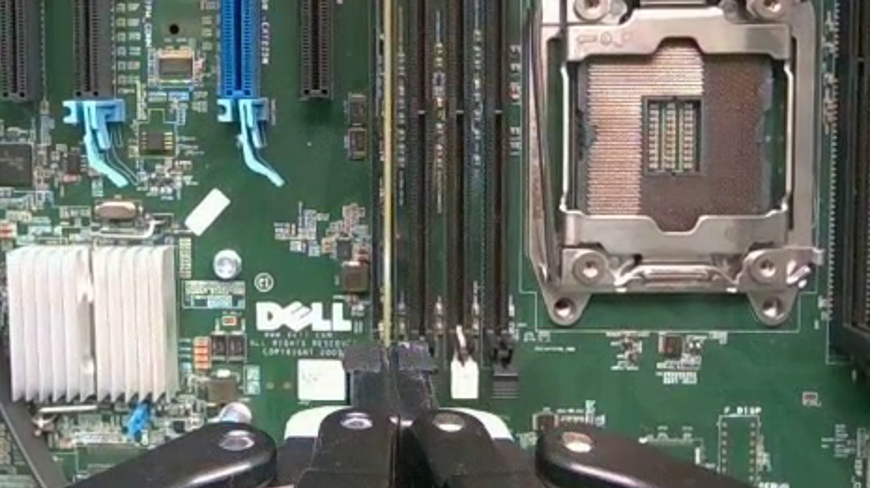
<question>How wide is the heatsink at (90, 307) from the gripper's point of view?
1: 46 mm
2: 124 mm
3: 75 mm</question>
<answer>1: 46 mm</answer>
